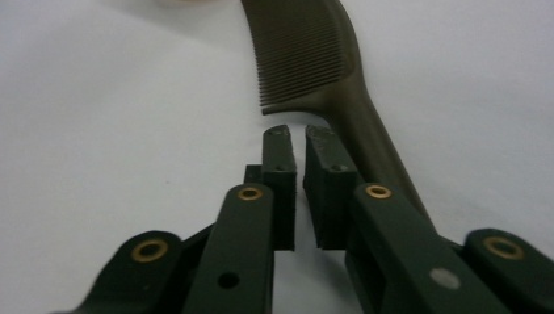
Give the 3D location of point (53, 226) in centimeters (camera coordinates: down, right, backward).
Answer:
(3.1, -10.0, -12.7)

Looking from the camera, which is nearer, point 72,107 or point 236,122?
point 236,122

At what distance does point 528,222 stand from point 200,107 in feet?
0.455

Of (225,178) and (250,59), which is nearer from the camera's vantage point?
(225,178)

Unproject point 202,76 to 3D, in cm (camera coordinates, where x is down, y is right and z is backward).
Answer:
(-4.3, -4.0, -15.4)

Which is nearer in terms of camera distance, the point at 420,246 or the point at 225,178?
the point at 420,246

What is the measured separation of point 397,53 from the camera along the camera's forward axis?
0.448 ft

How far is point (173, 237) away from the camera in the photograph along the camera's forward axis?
0.062 meters

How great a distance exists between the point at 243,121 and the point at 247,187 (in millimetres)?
64

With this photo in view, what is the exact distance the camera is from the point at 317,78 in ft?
0.422

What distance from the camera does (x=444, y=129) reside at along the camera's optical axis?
113 millimetres

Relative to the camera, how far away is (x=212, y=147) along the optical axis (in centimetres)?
13.0

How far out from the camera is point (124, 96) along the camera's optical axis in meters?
0.159

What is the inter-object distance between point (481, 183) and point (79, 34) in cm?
25.3

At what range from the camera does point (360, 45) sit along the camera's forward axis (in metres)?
0.144

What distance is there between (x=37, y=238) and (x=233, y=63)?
0.123m

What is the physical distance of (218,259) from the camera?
0.174 feet

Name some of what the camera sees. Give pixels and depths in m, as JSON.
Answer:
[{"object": "comb", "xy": [314, 58], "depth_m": 0.135}]
